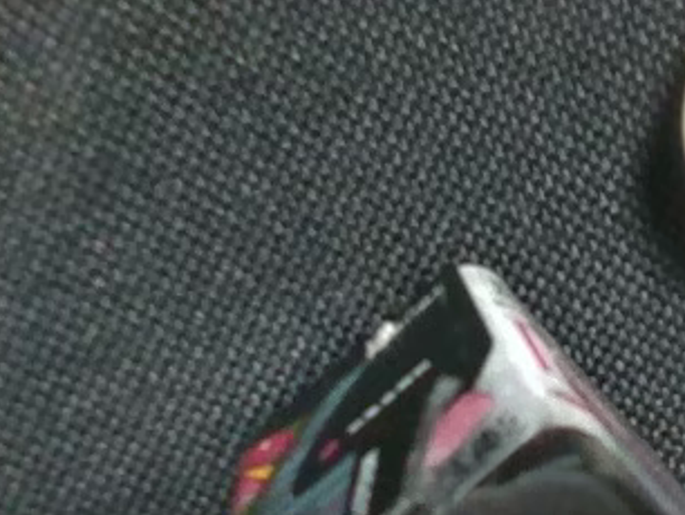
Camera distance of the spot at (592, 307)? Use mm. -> 172 millimeters
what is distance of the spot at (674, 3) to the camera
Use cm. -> 16.6 centimeters
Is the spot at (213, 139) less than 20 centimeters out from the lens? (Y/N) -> Y
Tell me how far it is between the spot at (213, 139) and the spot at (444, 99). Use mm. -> 29 millimeters
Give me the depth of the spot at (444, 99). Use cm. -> 16.8 centimeters
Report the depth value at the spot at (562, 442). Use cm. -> 9.8 centimeters
